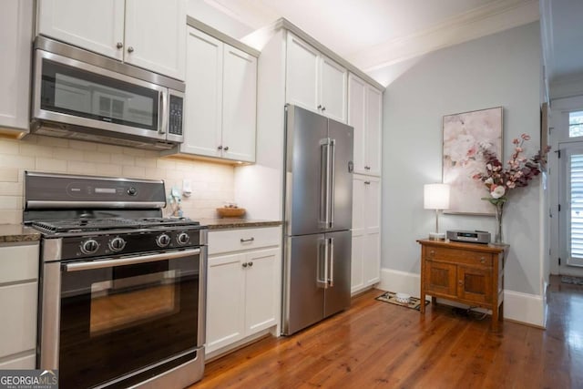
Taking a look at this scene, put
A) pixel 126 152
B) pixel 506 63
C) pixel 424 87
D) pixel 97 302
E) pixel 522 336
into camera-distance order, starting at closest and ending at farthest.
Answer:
pixel 97 302 < pixel 126 152 < pixel 522 336 < pixel 506 63 < pixel 424 87

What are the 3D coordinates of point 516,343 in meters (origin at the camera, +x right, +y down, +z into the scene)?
(1.80, 1.19, 2.46)

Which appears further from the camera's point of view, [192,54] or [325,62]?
[325,62]

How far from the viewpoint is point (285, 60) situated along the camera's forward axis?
2.57 meters

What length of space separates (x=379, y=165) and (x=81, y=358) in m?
3.40

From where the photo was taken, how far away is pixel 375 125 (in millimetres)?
3840

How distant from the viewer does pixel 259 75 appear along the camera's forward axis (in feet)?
8.89

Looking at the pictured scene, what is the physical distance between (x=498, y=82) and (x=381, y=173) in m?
1.52

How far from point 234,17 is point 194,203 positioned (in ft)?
6.11

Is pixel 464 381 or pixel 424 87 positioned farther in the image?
pixel 424 87

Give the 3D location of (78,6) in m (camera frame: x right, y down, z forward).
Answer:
(-1.17, -1.03, 1.69)

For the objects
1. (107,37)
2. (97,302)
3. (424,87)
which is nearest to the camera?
(97,302)

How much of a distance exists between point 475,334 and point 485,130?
198 cm

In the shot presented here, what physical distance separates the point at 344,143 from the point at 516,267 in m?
2.06

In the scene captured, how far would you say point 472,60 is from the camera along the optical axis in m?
3.31

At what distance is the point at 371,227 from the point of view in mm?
3701

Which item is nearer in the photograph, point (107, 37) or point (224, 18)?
point (107, 37)

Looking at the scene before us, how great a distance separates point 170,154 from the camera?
2229mm

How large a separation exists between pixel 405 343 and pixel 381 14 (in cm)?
320

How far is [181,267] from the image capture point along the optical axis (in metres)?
1.81

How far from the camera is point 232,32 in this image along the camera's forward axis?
297cm

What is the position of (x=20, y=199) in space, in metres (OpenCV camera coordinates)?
(-1.56, 0.03, 1.77)

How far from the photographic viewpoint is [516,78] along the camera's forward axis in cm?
304
